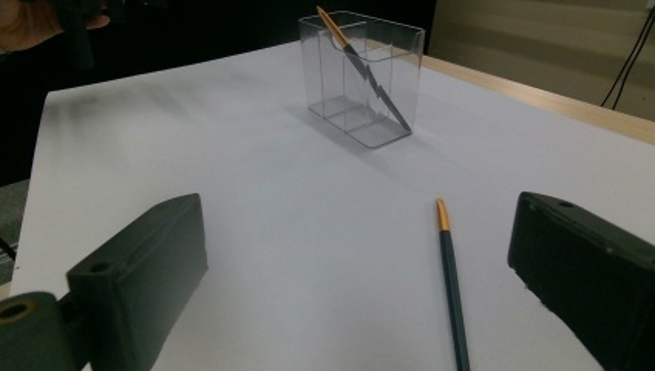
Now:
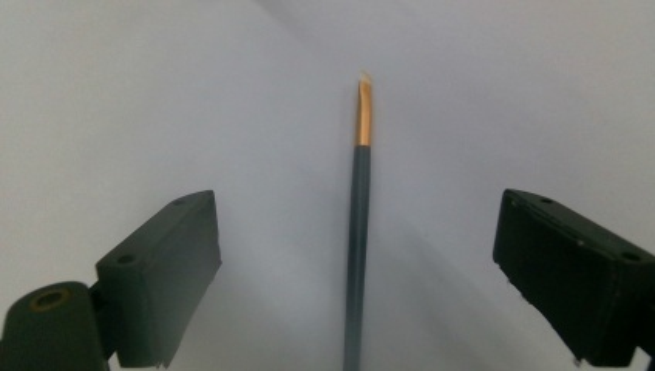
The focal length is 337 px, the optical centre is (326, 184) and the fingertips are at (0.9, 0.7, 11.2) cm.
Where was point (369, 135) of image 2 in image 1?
[448, 225]
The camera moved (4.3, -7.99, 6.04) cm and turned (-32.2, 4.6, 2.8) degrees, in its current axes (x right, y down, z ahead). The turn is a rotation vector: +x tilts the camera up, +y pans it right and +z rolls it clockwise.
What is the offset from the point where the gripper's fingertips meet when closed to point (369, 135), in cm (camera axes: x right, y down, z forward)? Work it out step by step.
Same point in image 1: (448, 225)
Lens distortion: small
Corrected for the turn = (448, 225) rotated by (32.2, -4.6, -2.8) degrees = (425, 20)
Disparity in y = 20 − 135 = -115 px
Pixels from centre = 20 − 184 = -164 px
Depth = (focal length × move down − pixels from centre × move ahead) / disparity = (337 × (-7.99) − (-164) × 6.04) / (-115) = (-2692.63 − (-990.56)) / (-115) = -1702.07 / (-115) = 14.8 cm
Right of the camera = (x − centre x) × depth / focal length = (369 − 326) × 14.8 / 337 = 1.9 cm
Down from the camera = (y − centre y) × depth / focal length = (135 − 184) × 14.8 / 337 = -2.2 cm
From the fingertips = (right, down, depth) − fingertips = (1.9, -2.2, 14.8) − (0.9, 0.7, 11.2) = (1.0, -2.9, 3.6) cm
Between the fingers? no
